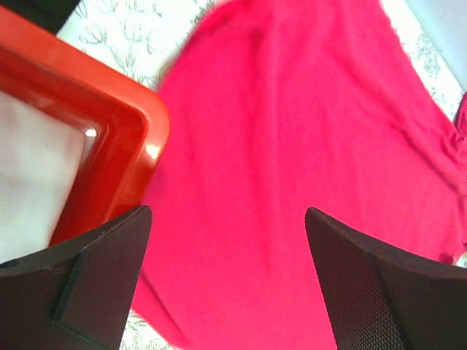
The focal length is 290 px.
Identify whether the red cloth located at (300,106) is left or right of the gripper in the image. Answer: Right.
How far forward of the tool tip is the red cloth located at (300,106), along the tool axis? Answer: Approximately 16.3 cm.
